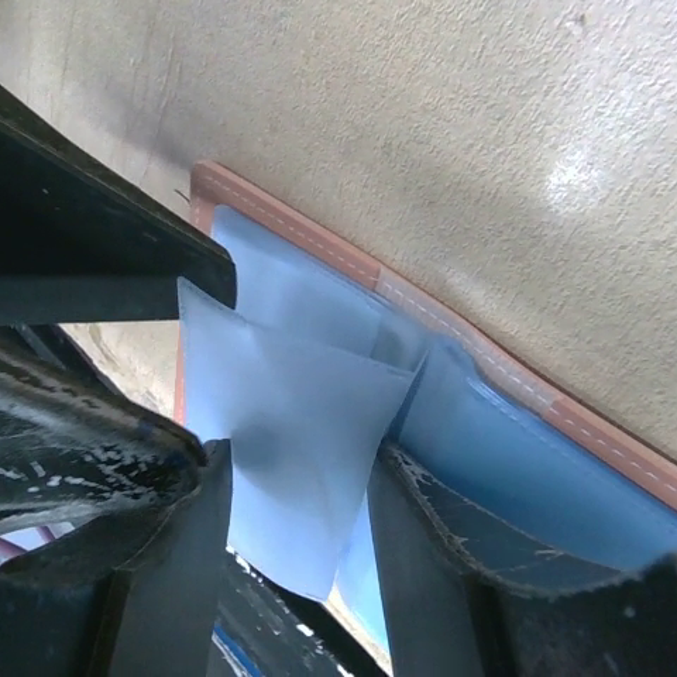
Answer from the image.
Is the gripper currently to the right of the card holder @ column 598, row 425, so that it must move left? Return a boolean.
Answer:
false
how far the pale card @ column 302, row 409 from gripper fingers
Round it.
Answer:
2 cm.
